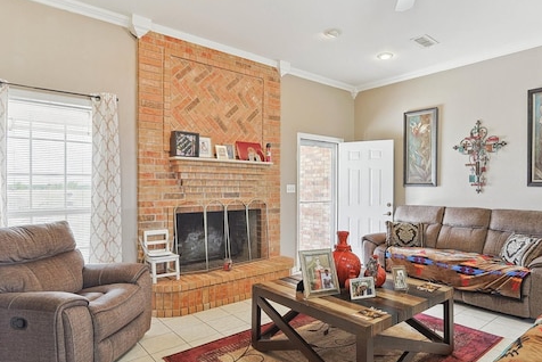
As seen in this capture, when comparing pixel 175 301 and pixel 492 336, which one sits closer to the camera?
pixel 492 336

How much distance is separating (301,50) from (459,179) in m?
2.51

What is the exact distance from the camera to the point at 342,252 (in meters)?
2.51

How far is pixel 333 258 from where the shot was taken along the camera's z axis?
96.6 inches

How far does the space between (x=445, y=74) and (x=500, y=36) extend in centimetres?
92

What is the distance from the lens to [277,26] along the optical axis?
3.65 meters

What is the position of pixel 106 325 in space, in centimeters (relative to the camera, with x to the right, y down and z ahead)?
(-99, 87, 228)

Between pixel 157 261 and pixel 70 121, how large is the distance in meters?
1.47

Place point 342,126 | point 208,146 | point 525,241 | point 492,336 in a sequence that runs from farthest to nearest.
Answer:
point 342,126
point 208,146
point 525,241
point 492,336

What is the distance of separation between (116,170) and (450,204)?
3846 mm

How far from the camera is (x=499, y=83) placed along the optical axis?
4008 millimetres

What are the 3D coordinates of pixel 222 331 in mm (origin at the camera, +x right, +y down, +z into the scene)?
(-389, 1239, 3006)

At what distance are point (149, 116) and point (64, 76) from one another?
2.50 feet

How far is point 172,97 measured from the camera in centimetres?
388

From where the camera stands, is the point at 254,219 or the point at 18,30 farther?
the point at 254,219

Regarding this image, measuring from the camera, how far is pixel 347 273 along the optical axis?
245cm

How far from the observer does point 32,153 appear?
3.21 m

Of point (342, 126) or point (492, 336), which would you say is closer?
point (492, 336)

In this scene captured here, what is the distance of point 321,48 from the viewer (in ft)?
13.6

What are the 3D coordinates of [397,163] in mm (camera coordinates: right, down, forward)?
(1832, -253, 5078)

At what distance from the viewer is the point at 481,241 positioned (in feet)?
12.6

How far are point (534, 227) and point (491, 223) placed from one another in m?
0.44

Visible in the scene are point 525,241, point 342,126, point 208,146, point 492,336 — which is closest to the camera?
point 492,336
